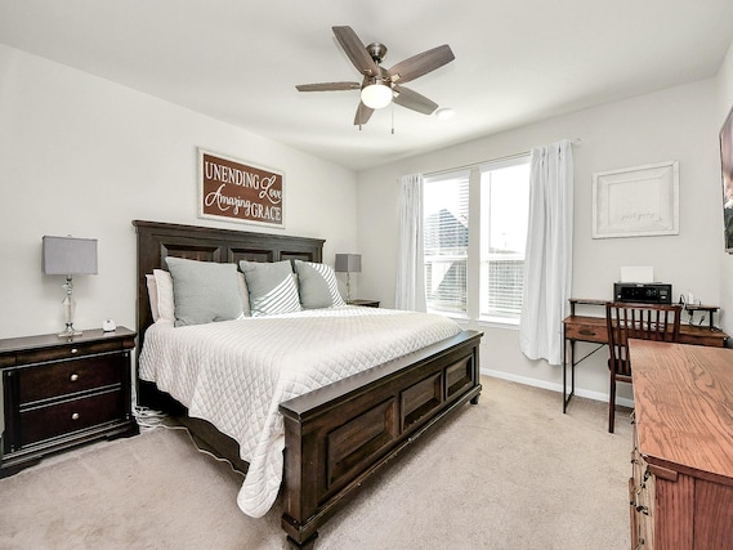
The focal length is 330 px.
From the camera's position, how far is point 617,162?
2908 millimetres

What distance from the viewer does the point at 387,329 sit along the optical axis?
2350 millimetres

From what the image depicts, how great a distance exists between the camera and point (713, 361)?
1216mm

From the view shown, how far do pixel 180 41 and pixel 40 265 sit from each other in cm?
186

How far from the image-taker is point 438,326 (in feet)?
8.81

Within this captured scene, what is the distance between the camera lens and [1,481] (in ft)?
6.59

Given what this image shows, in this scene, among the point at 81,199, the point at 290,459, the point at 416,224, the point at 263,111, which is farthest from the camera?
the point at 416,224

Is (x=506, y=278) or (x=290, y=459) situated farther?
(x=506, y=278)

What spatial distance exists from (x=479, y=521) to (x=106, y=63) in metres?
3.84

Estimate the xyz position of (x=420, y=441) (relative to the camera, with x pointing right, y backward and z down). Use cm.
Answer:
(39, -232, 117)

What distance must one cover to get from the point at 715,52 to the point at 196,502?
4315 millimetres

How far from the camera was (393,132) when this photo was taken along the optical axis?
3.60m

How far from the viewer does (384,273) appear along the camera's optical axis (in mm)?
4816

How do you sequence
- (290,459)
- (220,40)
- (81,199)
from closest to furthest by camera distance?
(290,459) → (220,40) → (81,199)

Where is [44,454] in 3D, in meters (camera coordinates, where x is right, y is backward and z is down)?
(-1.97, -2.17, 1.10)

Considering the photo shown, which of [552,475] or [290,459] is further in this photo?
[552,475]

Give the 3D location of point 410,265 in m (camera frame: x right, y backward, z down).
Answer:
(0.59, -4.36, -0.12)

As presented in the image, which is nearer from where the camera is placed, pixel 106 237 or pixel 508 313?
pixel 106 237

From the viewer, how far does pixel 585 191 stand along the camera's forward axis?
309 cm

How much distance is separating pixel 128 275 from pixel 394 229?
9.94 ft

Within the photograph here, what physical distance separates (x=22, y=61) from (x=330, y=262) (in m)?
3.25

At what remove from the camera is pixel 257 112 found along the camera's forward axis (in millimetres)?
3272

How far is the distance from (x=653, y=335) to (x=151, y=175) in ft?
13.8
